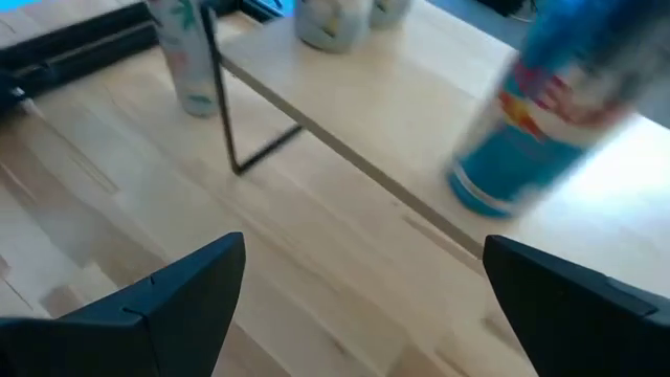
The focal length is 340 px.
So how far away from us is the surface at (134,95) in this picture?
40.3 centimeters
what is distance of the surface at (334,97) to the camera
22.7 centimeters
Estimate the distance between the camera and the surface at (618,206).
20.5 centimeters
How far is the surface at (472,84) from the surface at (136,58)?
42.1 centimeters
How far back from the lens is the surface at (472,84)?
25.6 centimeters
